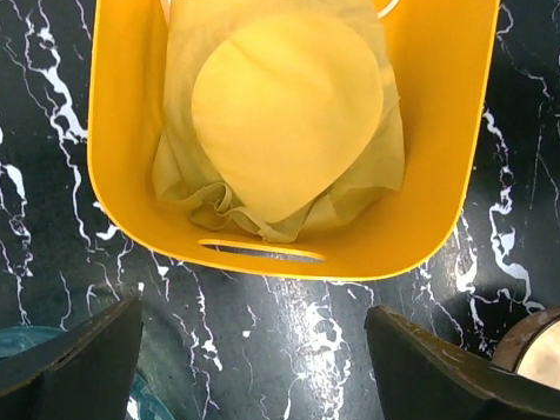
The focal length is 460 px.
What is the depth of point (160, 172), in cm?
33.2
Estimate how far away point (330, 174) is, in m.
0.32
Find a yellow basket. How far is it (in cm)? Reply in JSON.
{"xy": [440, 27], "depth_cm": 29.9}
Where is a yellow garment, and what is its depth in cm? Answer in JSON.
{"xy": [280, 145], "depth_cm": 32.1}
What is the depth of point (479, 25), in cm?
25.9
